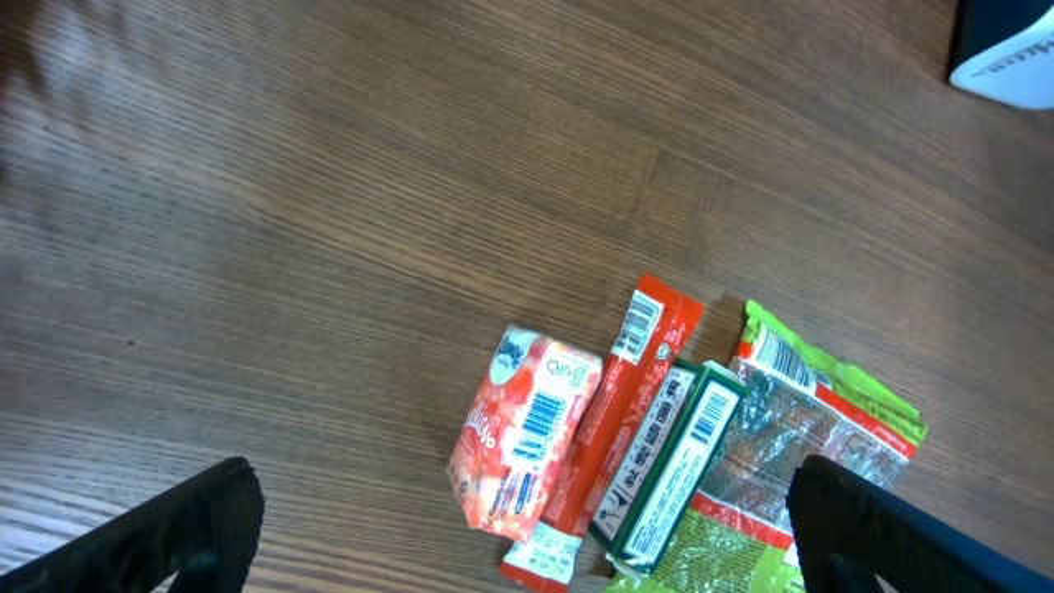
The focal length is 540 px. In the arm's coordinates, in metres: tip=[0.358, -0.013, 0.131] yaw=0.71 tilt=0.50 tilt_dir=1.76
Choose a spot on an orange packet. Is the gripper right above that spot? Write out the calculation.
Orange packet: at (544, 376)
Spot straight below the gripper: (438, 364)
Gap right in the picture ≈ 0.032 m
Gap up in the picture ≈ 0.003 m
Picture right, in the arm's axes = (cos(yaw), sin(yaw)) = (cos(0.71), sin(0.71)) = (0.758, 0.652)
Picture up, in the arm's axes = (-sin(yaw), cos(yaw)) = (-0.652, 0.758)
Move = gap right × picture right + gap up × picture up = 0.032 × (0.758, 0.652) + 0.003 × (-0.652, 0.758) = (0.022, 0.023) m
New position = tip + move = (0.358, -0.013) + (0.022, 0.023) = (0.380, 0.010) m
Length of the move = √(0.022² + 0.023²) = 0.032 m
Lined up (within 0.02 m)? 0.032 ≥ 0.02, so no
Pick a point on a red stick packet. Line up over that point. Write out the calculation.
Red stick packet: at (664, 313)
Spot straight below the gripper: (438, 364)
Gap right in the picture ≈ 0.105 m
Gap up in the picture ≈ 0.022 m
Picture right, in the arm's axes = (cos(yaw), sin(yaw)) = (cos(0.71), sin(0.71)) = (0.758, 0.652)
Picture up, in the arm's axes = (-sin(yaw), cos(yaw)) = (-0.652, 0.758)
Move = gap right × picture right + gap up × picture up = 0.105 × (0.758, 0.652) + 0.022 × (-0.652, 0.758) = (0.065, 0.085) m
New position = tip + move = (0.358, -0.013) + (0.065, 0.085) = (0.423, 0.072) m
Length of the move = √(0.065² + 0.085²) = 0.107 m
Lined up to begin with (within 0.02 m)? 0.107 ≥ 0.02, so no
